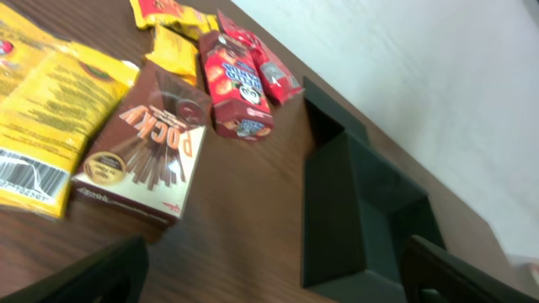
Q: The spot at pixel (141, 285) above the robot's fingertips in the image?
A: no
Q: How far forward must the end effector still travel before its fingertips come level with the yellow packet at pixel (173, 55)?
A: 245 mm
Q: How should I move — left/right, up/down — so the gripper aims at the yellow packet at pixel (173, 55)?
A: left 108 mm, then up 36 mm
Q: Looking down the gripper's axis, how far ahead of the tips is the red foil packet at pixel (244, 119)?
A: 215 mm
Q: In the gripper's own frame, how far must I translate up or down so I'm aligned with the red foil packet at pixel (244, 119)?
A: down 27 mm
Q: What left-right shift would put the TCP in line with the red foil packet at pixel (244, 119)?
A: left 29 mm
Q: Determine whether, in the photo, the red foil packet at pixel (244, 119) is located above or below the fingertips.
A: above
